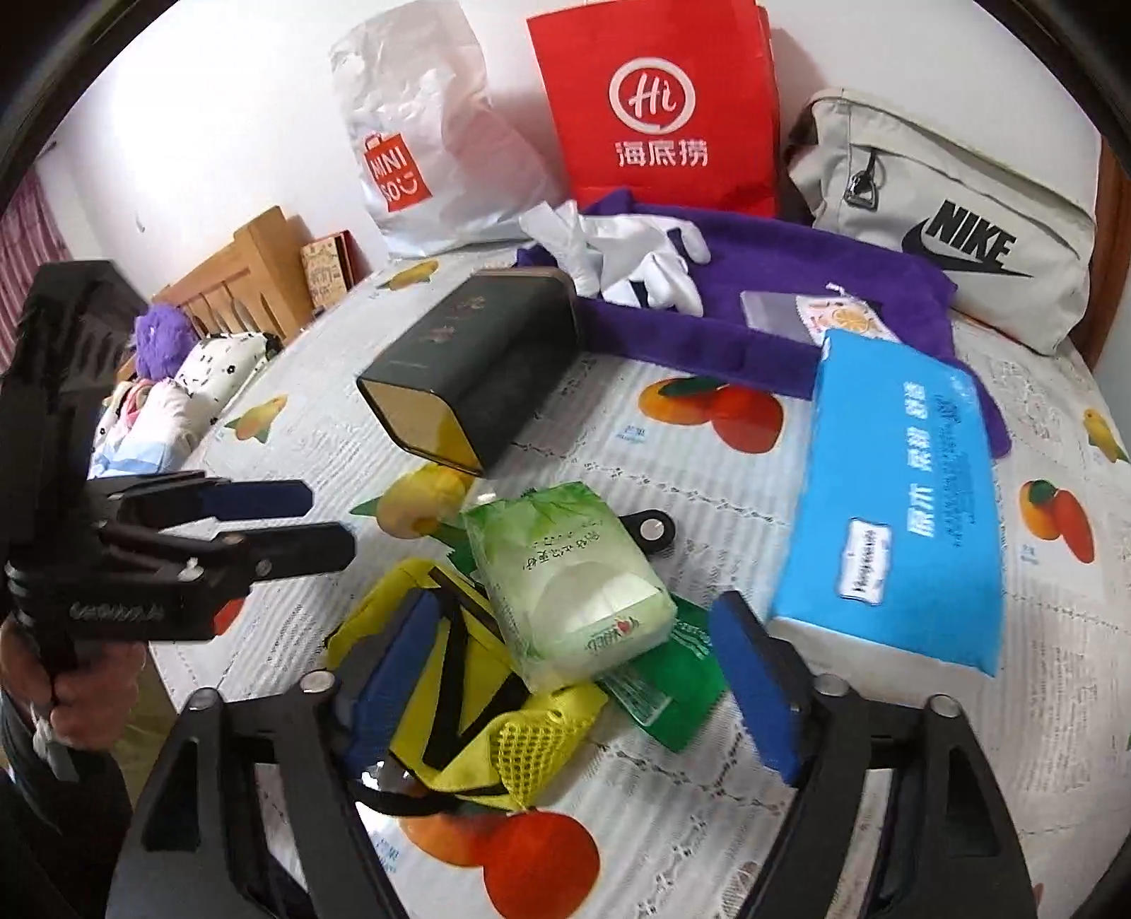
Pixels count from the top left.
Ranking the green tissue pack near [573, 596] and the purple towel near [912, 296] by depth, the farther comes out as the purple towel.
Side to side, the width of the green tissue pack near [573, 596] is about 55 mm.
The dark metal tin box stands 63 mm high.
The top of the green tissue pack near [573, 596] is 50 mm above the table.
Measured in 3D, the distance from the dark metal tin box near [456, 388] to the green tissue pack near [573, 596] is 113 mm.
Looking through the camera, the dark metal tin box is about 192 mm away.
